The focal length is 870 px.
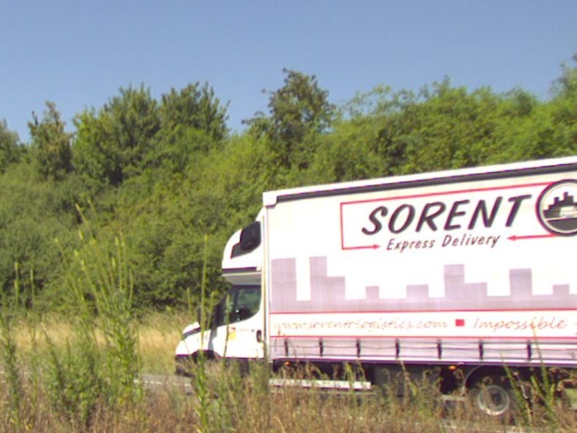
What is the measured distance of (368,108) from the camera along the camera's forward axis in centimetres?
3160

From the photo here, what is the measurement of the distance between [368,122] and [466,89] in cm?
317

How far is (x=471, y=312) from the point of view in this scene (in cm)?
1396

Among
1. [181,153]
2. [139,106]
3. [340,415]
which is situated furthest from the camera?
[139,106]

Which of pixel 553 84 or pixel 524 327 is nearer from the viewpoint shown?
pixel 524 327

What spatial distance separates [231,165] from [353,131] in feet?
15.5

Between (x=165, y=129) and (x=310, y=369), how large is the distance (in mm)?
32569

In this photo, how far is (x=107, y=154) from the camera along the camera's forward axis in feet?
118

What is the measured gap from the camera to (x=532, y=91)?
97.6 feet

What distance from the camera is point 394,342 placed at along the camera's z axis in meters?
14.4

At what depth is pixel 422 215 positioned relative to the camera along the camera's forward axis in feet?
47.4

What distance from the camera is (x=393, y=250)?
14571 millimetres

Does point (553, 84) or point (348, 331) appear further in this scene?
point (553, 84)

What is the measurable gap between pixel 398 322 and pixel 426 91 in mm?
22912

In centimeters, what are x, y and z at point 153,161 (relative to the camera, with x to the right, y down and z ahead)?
(-508, -203, 3281)

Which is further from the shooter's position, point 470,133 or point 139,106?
point 139,106

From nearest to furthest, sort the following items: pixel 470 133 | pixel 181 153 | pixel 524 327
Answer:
1. pixel 524 327
2. pixel 470 133
3. pixel 181 153

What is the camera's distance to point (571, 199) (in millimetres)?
13562

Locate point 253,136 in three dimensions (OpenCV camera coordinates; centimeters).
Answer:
(-128, -267, 3098)

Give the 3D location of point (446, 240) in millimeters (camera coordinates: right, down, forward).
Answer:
(2296, 382, 14232)

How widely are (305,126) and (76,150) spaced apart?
1120 cm

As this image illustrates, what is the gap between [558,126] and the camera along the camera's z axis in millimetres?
28631

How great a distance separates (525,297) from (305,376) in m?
10.6
